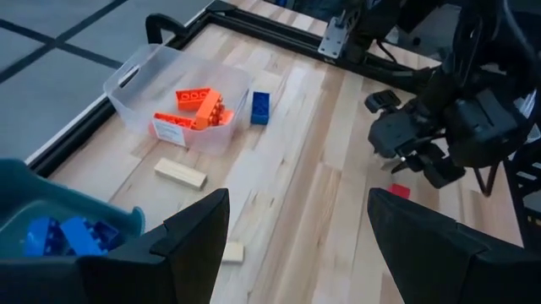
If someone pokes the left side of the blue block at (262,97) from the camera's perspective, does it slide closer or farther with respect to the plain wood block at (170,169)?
farther
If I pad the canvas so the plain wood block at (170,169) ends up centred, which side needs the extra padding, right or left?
left
